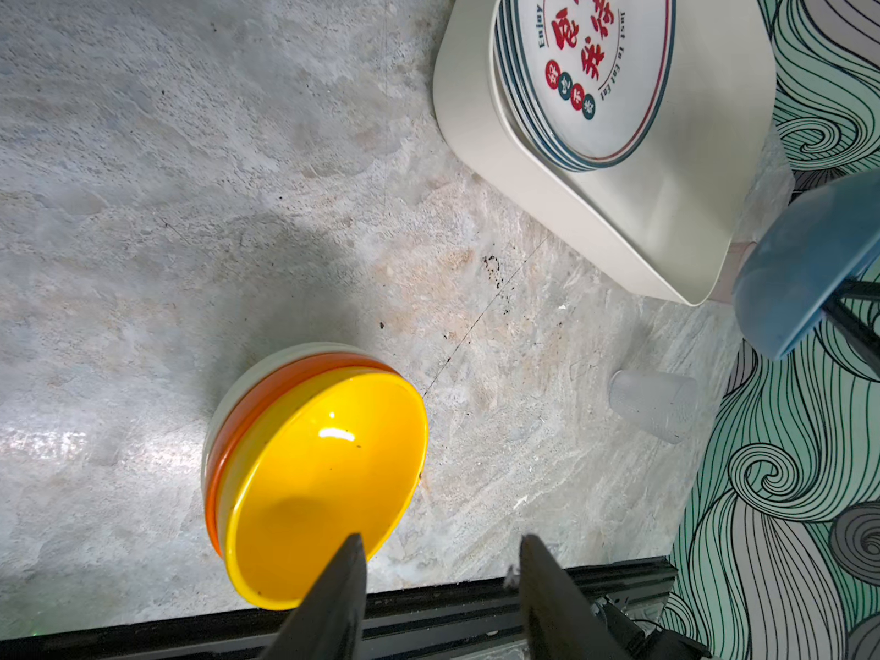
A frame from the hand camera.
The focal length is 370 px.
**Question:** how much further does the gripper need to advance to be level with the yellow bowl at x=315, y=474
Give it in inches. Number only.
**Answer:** 3.8

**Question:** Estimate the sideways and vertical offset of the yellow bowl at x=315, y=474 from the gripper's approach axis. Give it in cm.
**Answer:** 7.0 left; 7.2 down

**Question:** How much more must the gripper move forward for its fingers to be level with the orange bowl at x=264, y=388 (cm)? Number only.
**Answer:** 7.3

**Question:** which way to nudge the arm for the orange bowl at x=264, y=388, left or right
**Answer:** left

